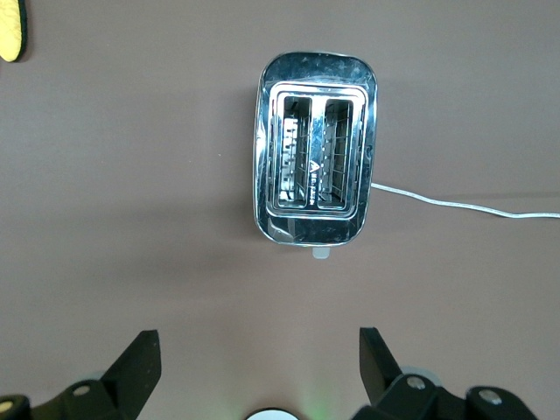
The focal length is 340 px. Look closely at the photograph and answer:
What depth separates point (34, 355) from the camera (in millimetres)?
663

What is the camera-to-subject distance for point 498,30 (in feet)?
1.907

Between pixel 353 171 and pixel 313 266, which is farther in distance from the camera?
pixel 313 266

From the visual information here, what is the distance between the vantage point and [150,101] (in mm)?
586

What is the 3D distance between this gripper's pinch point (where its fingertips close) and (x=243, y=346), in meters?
0.556

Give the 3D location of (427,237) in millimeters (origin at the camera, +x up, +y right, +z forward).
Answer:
(-50, 277, 644)

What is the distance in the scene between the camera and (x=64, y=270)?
0.634 m

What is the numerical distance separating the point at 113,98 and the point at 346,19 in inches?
16.62

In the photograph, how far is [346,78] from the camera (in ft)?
1.359

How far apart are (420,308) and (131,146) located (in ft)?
2.060

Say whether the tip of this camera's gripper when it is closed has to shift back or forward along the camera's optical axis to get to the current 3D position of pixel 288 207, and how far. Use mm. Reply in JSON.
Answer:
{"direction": "forward", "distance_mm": 284}

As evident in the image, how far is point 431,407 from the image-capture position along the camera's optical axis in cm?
9.5

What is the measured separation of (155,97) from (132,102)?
4.1cm

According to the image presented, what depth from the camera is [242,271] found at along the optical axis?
64.6 cm

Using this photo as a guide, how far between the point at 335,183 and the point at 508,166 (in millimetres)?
373

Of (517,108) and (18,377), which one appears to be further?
(18,377)

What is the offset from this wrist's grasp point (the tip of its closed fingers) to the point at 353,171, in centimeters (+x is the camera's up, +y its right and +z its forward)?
(11.2, 10.4, 28.2)

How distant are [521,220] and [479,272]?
0.127m

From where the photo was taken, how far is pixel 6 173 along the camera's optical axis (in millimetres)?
598

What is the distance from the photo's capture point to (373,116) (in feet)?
1.414

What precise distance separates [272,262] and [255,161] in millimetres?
264

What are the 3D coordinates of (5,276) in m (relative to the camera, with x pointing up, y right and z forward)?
(-0.124, -0.520, 0.631)

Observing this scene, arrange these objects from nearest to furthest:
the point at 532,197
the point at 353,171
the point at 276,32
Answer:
1. the point at 353,171
2. the point at 276,32
3. the point at 532,197

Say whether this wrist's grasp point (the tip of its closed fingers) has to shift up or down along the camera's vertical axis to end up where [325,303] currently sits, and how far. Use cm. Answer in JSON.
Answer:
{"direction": "down", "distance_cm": 12.0}

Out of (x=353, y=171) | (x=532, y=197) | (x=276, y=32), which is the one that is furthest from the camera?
(x=532, y=197)

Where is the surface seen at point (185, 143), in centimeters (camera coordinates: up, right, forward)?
(12.0, -17.1, 60.0)
